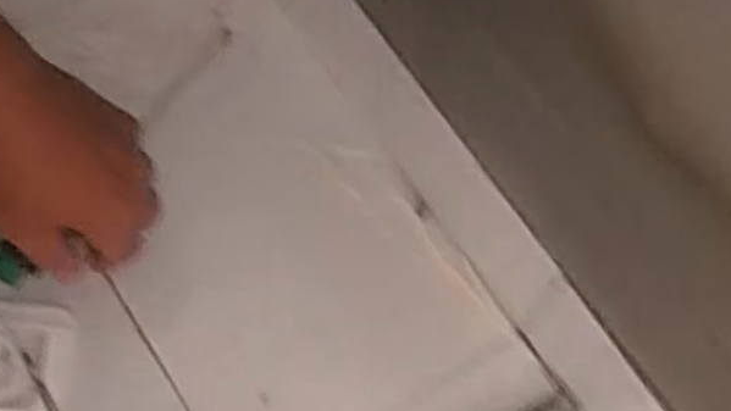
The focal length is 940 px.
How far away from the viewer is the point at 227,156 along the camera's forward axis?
596 millimetres

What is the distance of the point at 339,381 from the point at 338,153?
0.14 meters

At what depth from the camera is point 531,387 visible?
0.55 m

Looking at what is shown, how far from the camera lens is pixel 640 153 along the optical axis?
0.38 m

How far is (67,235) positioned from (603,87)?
272mm

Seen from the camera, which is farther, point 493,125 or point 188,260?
point 188,260

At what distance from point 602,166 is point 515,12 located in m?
0.07

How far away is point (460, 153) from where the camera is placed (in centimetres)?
59.1

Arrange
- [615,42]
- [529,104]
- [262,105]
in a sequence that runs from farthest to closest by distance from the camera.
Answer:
[262,105], [529,104], [615,42]

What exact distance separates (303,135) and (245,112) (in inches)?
1.62

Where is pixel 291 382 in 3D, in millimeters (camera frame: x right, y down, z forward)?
(-44, 105, 551)

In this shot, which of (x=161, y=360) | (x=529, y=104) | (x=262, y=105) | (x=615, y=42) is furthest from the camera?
(x=262, y=105)

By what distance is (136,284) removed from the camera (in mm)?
565

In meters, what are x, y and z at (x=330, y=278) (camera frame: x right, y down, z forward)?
(-0.022, 0.045, 0.576)

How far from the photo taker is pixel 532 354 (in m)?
0.56

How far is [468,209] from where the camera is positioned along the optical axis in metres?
0.58

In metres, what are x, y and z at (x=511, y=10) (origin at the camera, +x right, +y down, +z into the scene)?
(0.060, -0.080, 0.400)

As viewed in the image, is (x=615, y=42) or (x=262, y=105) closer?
(x=615, y=42)

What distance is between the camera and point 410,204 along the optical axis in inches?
23.09

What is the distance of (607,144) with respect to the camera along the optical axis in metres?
0.40

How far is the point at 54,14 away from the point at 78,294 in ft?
0.64

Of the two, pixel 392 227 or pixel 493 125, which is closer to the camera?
pixel 493 125

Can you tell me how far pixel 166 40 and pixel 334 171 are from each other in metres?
0.15
